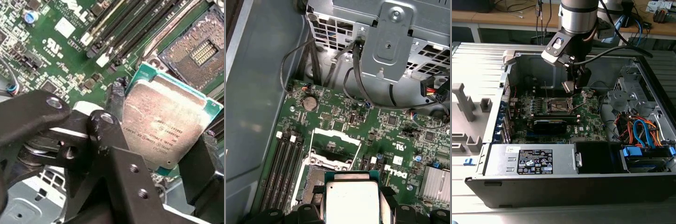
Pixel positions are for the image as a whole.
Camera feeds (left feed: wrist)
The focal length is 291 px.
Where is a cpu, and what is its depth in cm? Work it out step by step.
Pixel: (168, 121)
Edges: (124, 101), (195, 141)
Apparent size = √((195 - 124)² + (141 - 101)²) = 81 px
Actual size ≈ 4.2 cm
Depth = focal length · actual size / apparent size = 291 · 4.2 / 81 = 15.1 cm
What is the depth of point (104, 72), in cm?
25.6
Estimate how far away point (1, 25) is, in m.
0.236
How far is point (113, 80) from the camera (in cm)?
26.0
